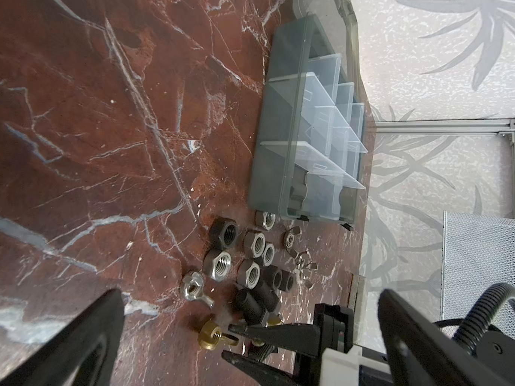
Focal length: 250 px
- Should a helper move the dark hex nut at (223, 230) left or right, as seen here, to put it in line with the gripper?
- Right.
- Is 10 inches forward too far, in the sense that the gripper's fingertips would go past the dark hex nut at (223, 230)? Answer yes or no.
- Yes.
